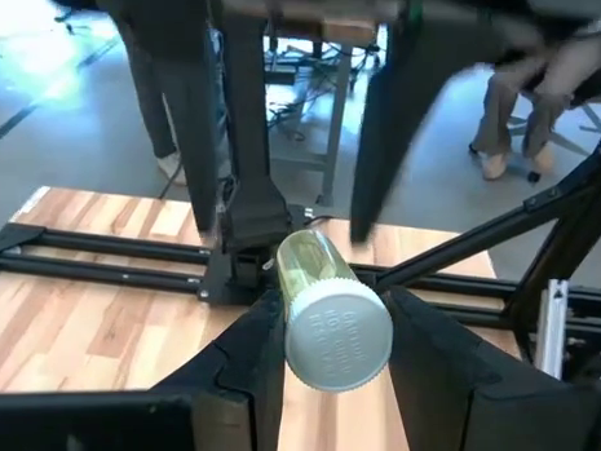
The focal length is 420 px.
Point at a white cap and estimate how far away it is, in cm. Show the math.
Pixel: (337, 331)
Opposite edges: (339, 278), (339, 390)
Size in pixels = 390 - 278 = 112 px
True size ≈ 2.6 cm
Depth = focal length × true size / size in pixels = 420 × 2.6 / 112 = 9.8 cm
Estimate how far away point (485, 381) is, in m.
0.061
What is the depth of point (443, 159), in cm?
232.2
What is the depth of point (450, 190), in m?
2.107
